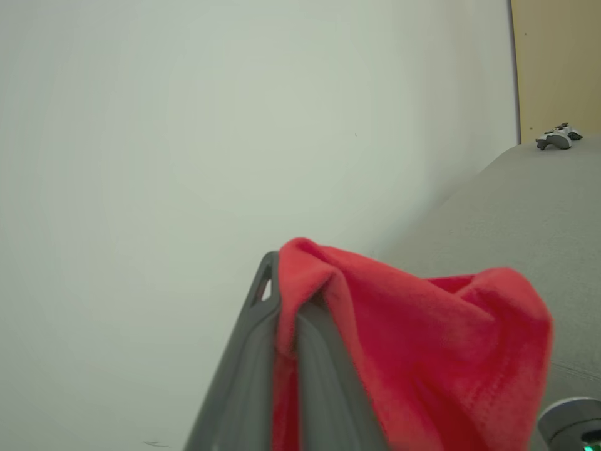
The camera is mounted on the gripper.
Do you think the small game controller at (556, 137) or pixel (450, 241) is closer to the camera?
A. the small game controller at (556, 137)
B. pixel (450, 241)

B. pixel (450, 241)

Using depth, how far is the seat at (589, 219) from the small game controller at (556, 137)?
A. 22.3 inches
B. 5.7 inches
C. 43.9 inches
D. 11.3 inches

A. 22.3 inches

Pixel (34, 228) vs the seat at (589, 219), which is nearer the lens?
A. the seat at (589, 219)
B. pixel (34, 228)

B. pixel (34, 228)

Using depth, how far is pixel (382, 195) from pixel (477, 62)?
A. 73.3 inches
B. 35.9 inches

B. 35.9 inches

Guess how far pixel (477, 62) is from the lens.
A. 55.6 inches
B. 85.1 inches
C. 130.3 inches
D. 199.4 inches

A. 55.6 inches

How much distance separates the camera from pixel (479, 131)?
A. 39.4 inches
B. 58.3 inches

B. 58.3 inches

